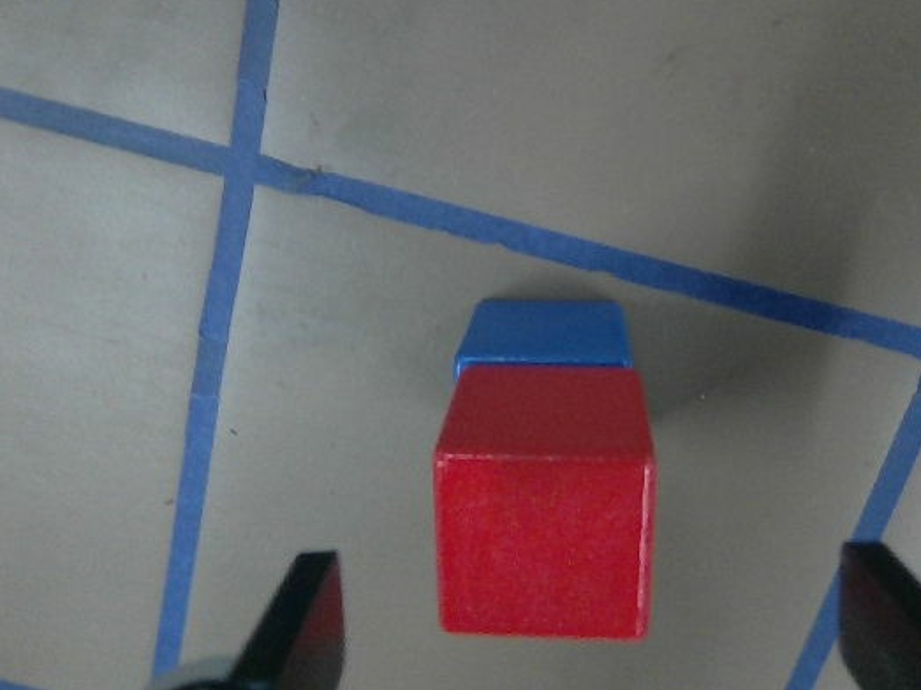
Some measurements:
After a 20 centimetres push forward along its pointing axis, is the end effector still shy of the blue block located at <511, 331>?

Nope

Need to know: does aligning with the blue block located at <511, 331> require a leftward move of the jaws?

Yep

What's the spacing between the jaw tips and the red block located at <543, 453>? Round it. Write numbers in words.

Three centimetres

